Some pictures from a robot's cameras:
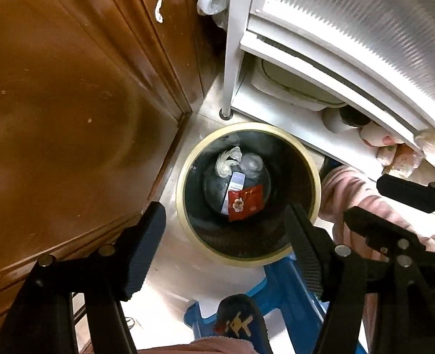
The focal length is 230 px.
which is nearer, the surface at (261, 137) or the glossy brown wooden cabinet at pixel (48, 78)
the glossy brown wooden cabinet at pixel (48, 78)

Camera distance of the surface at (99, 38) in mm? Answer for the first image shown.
112 mm

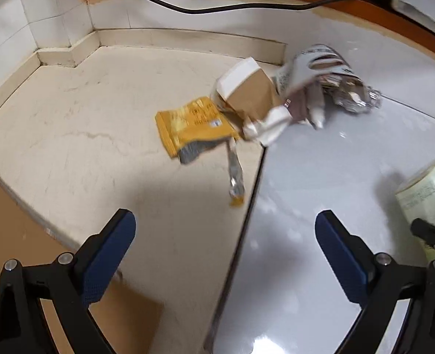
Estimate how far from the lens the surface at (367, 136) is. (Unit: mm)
250 mm

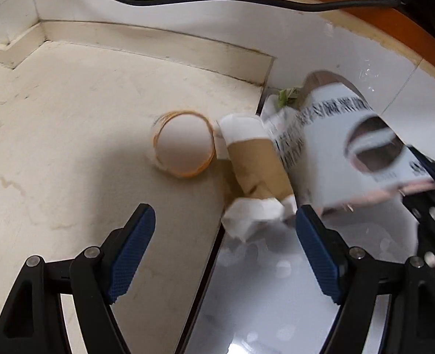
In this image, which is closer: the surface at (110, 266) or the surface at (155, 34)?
the surface at (110, 266)

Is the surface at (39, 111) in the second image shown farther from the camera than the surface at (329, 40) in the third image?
yes

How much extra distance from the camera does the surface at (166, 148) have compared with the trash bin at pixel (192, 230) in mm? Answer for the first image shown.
72 mm

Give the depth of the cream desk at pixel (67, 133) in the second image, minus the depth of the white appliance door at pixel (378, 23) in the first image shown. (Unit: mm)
155 mm

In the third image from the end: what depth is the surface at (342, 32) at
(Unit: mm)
136 mm

